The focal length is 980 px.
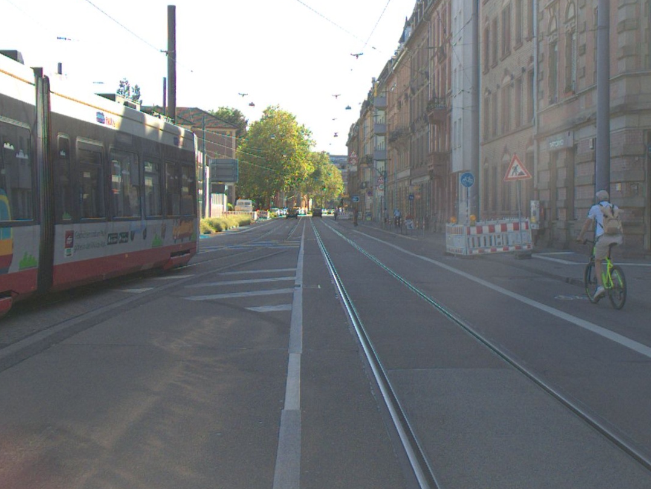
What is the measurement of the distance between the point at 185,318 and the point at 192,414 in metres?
6.01

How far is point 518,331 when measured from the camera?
485 inches

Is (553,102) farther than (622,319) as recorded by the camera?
Yes

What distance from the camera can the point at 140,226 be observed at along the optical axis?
19024 millimetres

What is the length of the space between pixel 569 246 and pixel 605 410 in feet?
85.8

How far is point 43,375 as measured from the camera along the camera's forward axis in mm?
8971

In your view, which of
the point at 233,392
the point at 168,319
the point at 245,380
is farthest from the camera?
the point at 168,319

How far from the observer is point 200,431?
22.2ft

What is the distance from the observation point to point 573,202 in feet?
108

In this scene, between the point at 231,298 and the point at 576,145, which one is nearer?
the point at 231,298

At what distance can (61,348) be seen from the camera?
410 inches

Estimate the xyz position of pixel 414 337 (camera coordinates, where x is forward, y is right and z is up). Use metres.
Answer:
(11.61, 1.06, -1.05)

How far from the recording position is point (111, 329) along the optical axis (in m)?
12.0

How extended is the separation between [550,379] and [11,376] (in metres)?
4.87

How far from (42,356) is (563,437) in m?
5.60

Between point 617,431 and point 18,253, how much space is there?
27.2ft

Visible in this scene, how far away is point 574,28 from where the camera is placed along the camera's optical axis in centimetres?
3195

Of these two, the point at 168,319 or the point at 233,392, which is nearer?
the point at 233,392

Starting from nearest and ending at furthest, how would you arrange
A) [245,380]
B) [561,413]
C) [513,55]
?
[561,413], [245,380], [513,55]

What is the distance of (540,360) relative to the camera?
33.0 ft

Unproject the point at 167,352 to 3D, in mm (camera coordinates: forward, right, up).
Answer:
(10253, -1645, -1064)

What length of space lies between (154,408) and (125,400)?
0.38 meters

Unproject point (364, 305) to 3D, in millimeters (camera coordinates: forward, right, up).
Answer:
(15216, 607, -907)
